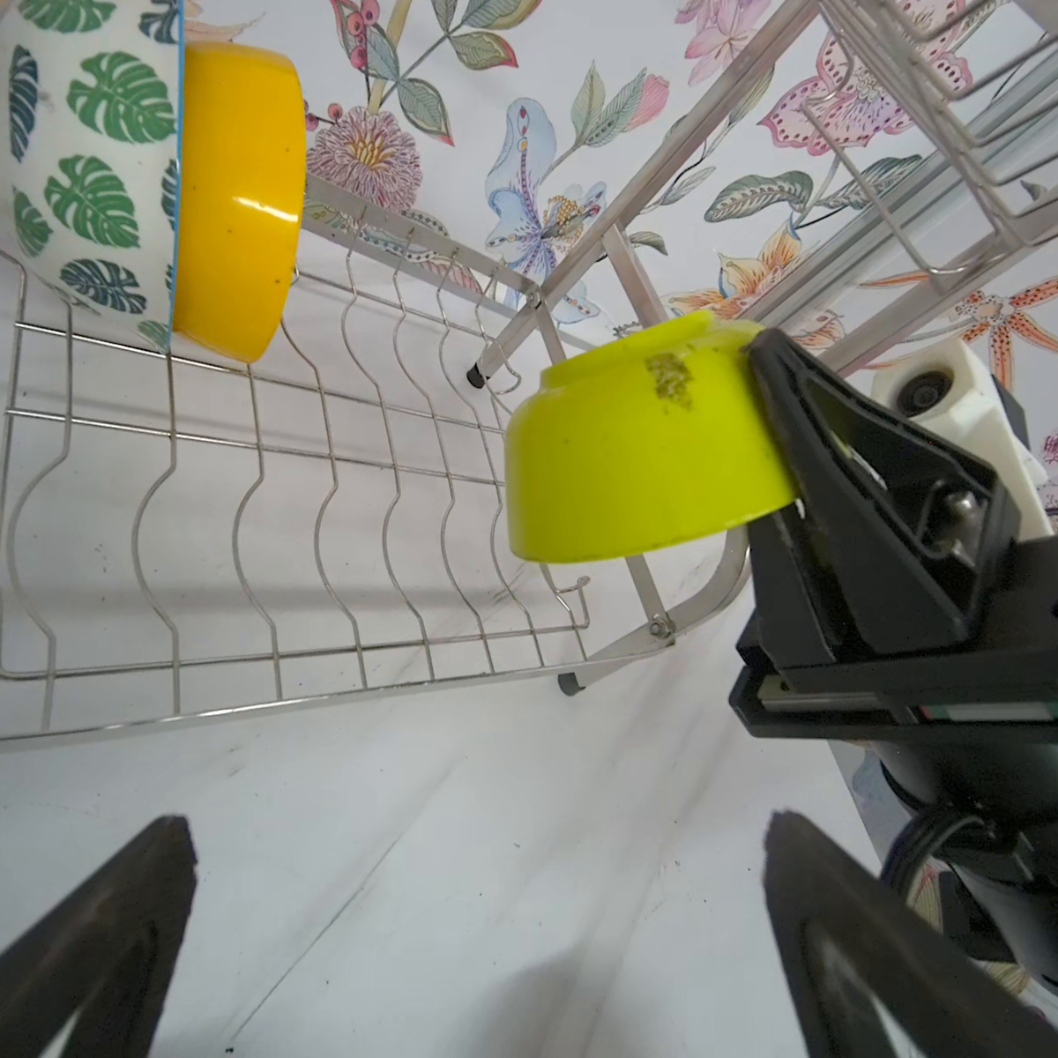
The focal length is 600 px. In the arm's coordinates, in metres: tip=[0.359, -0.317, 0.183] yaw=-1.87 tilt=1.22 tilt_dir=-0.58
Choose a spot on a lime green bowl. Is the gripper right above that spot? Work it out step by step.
Lime green bowl: pixel (641, 457)
Where the gripper would land: (177, 945)
Gap right in the image ≈ 0.043 m
Gap up in the image ≈ 0.090 m
Image right, in the arm's axes = (cos(yaw), sin(yaw)) = (cos(-1.87), sin(-1.87)) = (-0.295, -0.956)
Image up, in the arm's axes = (-sin(yaw), cos(yaw)) = (0.956, -0.295)
Move = gap right × image right + gap up × image up = 0.043 × (-0.295, -0.956) + 0.090 × (0.956, -0.295) = (0.073, -0.068) m
Target = tip + move = (0.359, -0.317) + (0.073, -0.068) = (0.432, -0.385) m
Distance to move = √(0.073² + (-0.068)²) = 0.100 m
Lined up (within 0.02 m)? 0.100 ≥ 0.02, so no
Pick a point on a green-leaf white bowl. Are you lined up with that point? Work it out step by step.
Green-leaf white bowl: pixel (75, 175)
Where the gripper would land: (177, 945)
Gap right in the image ≈ -0.107 m
Gap up in the image ≈ 0.162 m
Image right, in the arm's axes = (cos(yaw), sin(yaw)) = (cos(-1.87), sin(-1.87)) = (-0.295, -0.956)
Image up, in the arm's axes = (-sin(yaw), cos(yaw)) = (0.956, -0.295)
Move = gap right × image right + gap up × image up = -0.107 × (-0.295, -0.956) + 0.162 × (0.956, -0.295) = (0.186, 0.055) m
Target = tip + move = (0.359, -0.317) + (0.186, 0.055) = (0.545, -0.262) m
Distance to move = √(0.186² + 0.055²) = 0.194 m
Lined up (within 0.02 m)? 0.194 ≥ 0.02, so no
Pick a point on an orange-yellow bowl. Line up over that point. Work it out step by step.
Orange-yellow bowl: pixel (237, 203)
Where the gripper would land: (177, 945)
Gap right in the image ≈ -0.067 m, after correcting for the viewing angle (in raw pixels, the point is right of the landing spot)
Gap up in the image ≈ 0.181 m
Image right, in the arm's axes = (cos(yaw), sin(yaw)) = (cos(-1.87), sin(-1.87)) = (-0.295, -0.956)
Image up, in the arm's axes = (-sin(yaw), cos(yaw)) = (0.956, -0.295)
Move = gap right × image right + gap up × image up = -0.067 × (-0.295, -0.956) + 0.181 × (0.956, -0.295) = (0.193, 0.011) m
Target = tip + move = (0.359, -0.317) + (0.193, 0.011) = (0.552, -0.306) m
Distance to move = √(0.193² + 0.011²) = 0.193 m
Lined up before the move (within 0.02 m)? 0.193 ≥ 0.02, so no
